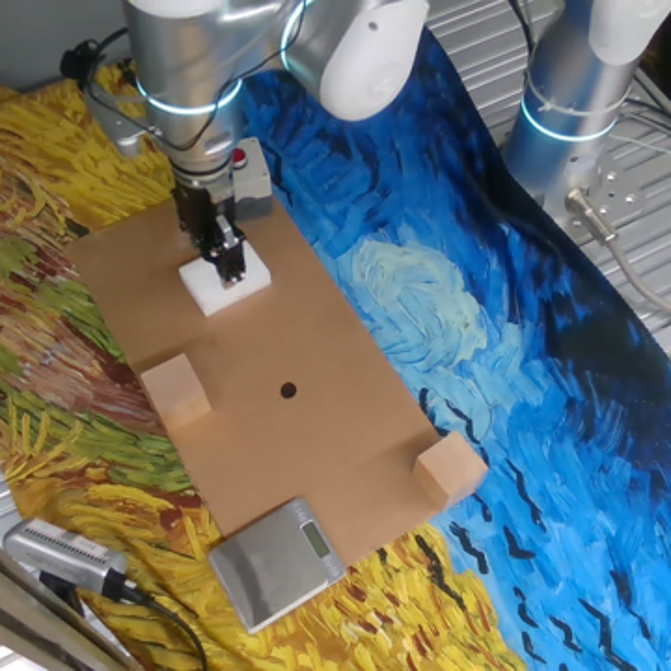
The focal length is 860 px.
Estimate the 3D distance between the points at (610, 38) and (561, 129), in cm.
15.8
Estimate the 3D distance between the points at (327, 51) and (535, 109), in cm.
42.1
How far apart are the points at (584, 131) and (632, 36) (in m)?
0.151
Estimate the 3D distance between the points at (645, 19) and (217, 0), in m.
0.480
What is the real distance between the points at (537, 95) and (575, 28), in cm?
12.0
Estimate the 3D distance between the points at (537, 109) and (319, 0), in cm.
42.0
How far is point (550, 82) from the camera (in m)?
1.033
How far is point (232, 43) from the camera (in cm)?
76.8
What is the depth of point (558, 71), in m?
1.013
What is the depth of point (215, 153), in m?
0.874
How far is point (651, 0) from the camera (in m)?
0.905
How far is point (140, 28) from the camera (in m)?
0.743
